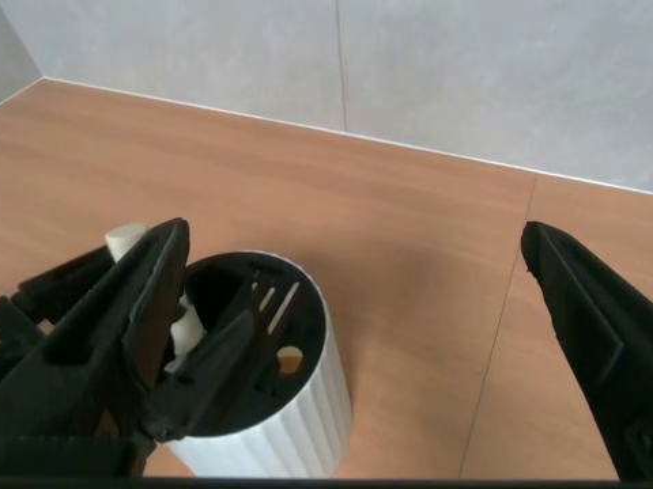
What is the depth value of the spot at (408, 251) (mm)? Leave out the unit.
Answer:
626
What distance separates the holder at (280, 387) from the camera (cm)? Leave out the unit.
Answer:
29.7
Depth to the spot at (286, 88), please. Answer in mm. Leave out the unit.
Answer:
755
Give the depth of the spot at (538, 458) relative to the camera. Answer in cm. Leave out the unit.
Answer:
43.6
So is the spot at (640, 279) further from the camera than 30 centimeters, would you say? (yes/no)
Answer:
Yes
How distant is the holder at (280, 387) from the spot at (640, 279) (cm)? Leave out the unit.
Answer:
49.3
